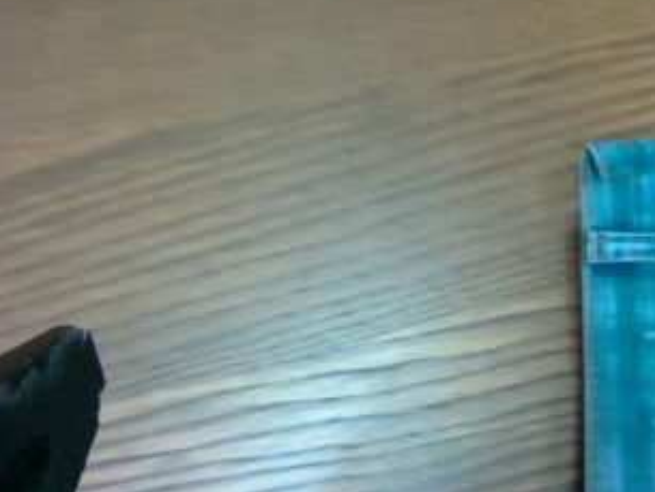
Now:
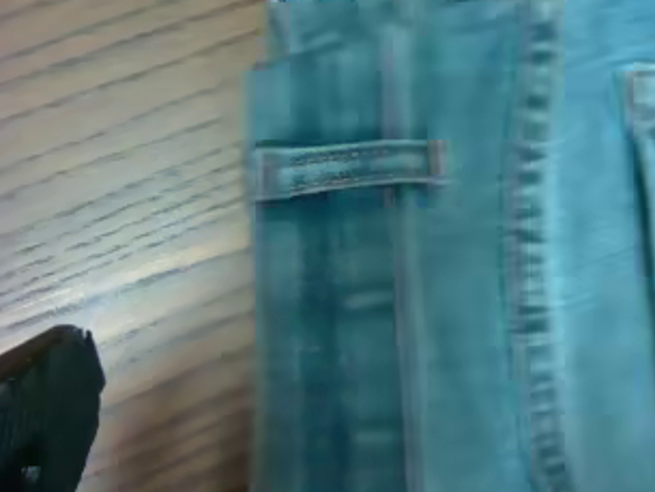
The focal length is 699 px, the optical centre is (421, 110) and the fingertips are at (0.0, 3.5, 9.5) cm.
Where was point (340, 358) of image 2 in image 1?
[641, 370]
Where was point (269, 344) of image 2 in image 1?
[594, 356]
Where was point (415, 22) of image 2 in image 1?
out of view
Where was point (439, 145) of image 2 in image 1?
out of view
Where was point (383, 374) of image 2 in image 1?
out of view
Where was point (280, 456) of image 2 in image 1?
[603, 426]
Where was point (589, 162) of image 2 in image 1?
out of view
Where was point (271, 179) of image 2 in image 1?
[601, 250]
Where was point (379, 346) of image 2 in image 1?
out of view
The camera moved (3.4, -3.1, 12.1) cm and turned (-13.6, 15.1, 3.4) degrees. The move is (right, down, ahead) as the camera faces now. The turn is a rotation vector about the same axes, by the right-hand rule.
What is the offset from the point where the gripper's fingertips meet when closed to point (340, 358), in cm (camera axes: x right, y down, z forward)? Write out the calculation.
Same point in image 1: (641, 370)
Lens distortion: small
Corrected for the turn = (641, 370) rotated by (13.6, -15.1, -3.4) degrees = (452, 178)
Shift in y = 178 - 358 = -180 px
Pixels from centre = 178 - 110 = 68 px
Depth = (focal length * move down - pixels from centre * move ahead) / shift = (699 * (-3.1) - 68 * 12.1) / (-180) = (-2166.9 - 822.8) / (-180) = -2989.7 / (-180) = 16.6 cm
Right of the camera = (x - centre x) * depth / focal length = (340 - 421) * 16.6 / 699 = -1.9 cm
Down from the camera = (y - centre y) * depth / focal length = (358 - 110) * 16.6 / 699 = 5.9 cm
From the fingertips = (right, down, depth) - fingertips = (-1.9, 5.9, 16.6) - (0.0, 3.5, 9.5) = (-1.9, 2.4, 7.1) cm
Between the fingers? no
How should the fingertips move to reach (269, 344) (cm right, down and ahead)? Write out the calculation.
Same point in image 1: (594, 356)
Lens distortion: small
Corrected for the turn = (594, 356) rotated by (13.6, -15.1, -3.4) degrees = (410, 171)
Shift in y = 171 - 344 = -173 px
Pixels from centre = 171 - 110 = 61 px
Depth = (focal length * move down - pixels from centre * move ahead) / shift = (699 * (-3.1) - 61 * 12.1) / (-173) = (-2166.9 - 738.1) / (-173) = -2905 / (-173) = 16.8 cm
Right of the camera = (x - centre x) * depth / focal length = (269 - 421) * 16.8 / 699 = -3.7 cm
Down from the camera = (y - centre y) * depth / focal length = (344 - 110) * 16.8 / 699 = 5.6 cm
From the fingertips = (right, down, depth) - fingertips = (-3.7, 5.6, 16.8) - (0.0, 3.5, 9.5) = (-3.7, 2.1, 7.3) cm
Between the fingers? no
